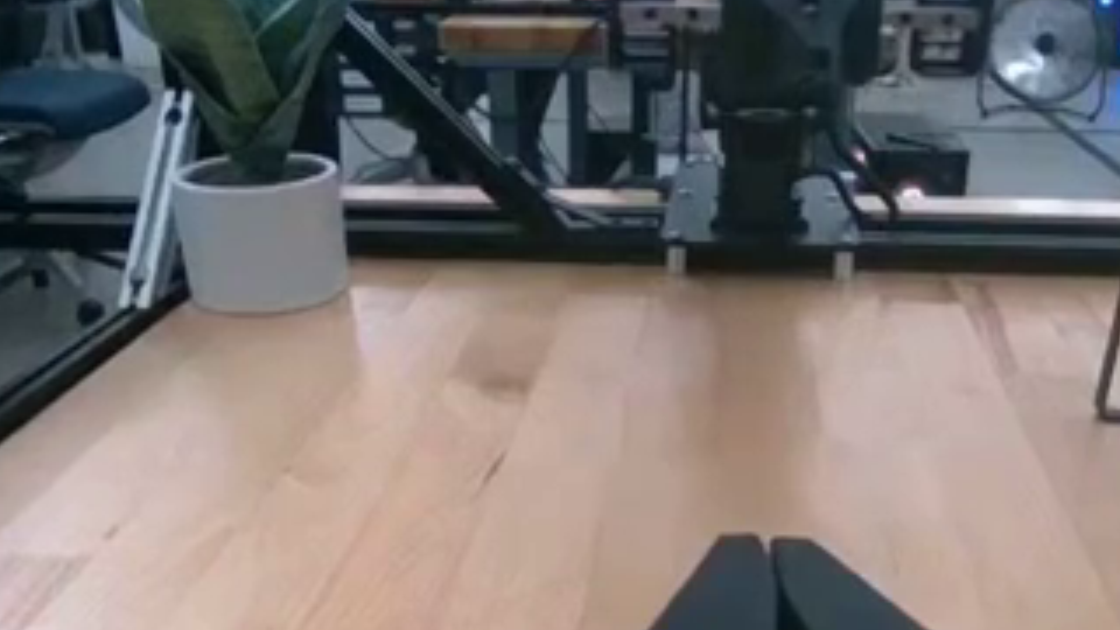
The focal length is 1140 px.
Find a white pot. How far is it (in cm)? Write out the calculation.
Pixel: (260, 229)
Edges: (180, 241), (340, 227)
Apparent size = √((340 − 180)² + (241 − 227)²) = 161 px
Physical size ≈ 9.1 cm
Distance from the camera = focal length × physical size / apparent size = 1140 × 9.1 / 161 = 64.4 cm
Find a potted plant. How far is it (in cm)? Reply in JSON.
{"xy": [243, 22], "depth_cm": 60.6}
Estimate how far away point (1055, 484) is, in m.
0.52
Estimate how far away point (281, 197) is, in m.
0.65
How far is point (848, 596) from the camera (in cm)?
8.9
